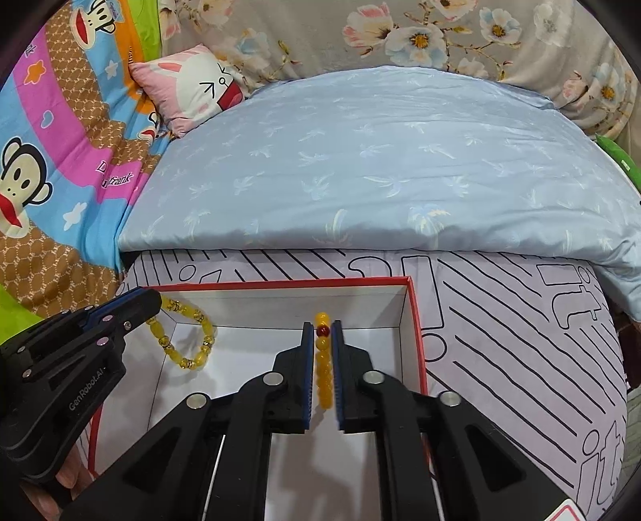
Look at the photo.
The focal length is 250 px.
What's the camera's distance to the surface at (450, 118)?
The surface at (450, 118) has a depth from the camera of 14.7 in.

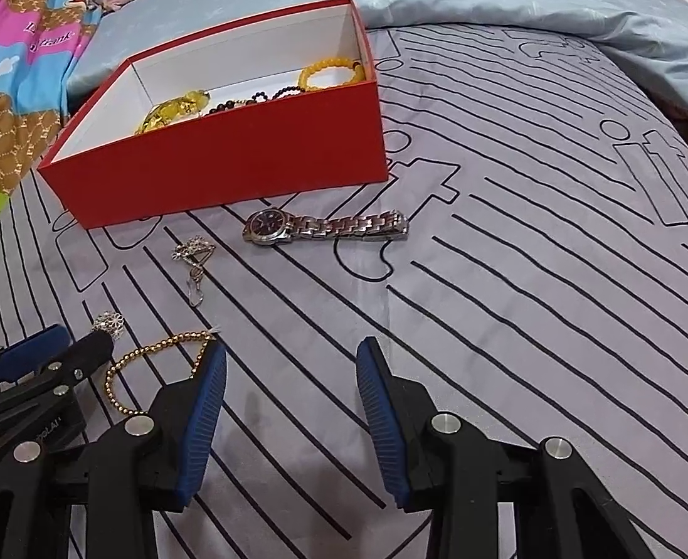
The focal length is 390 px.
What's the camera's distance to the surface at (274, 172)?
The surface at (274, 172) has a depth from the camera of 8.5 in.

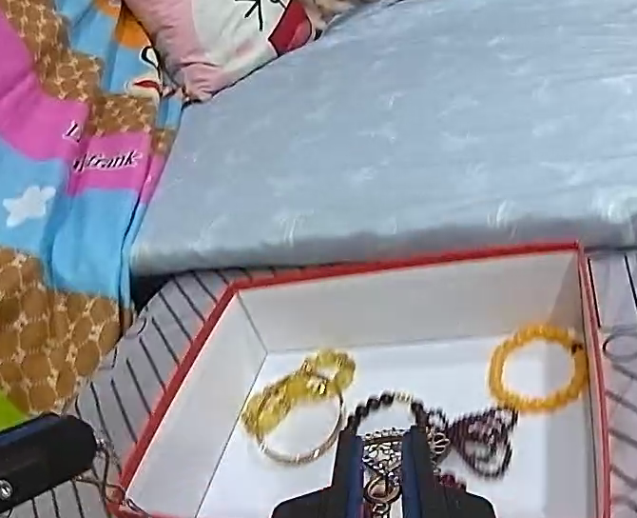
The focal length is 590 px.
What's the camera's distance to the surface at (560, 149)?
The surface at (560, 149) has a depth from the camera of 18.2 in.

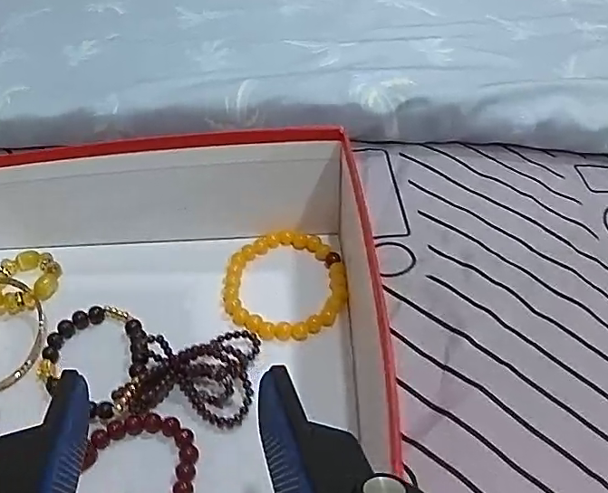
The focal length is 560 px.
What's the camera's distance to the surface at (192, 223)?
The surface at (192, 223) has a depth from the camera of 11.3 in.

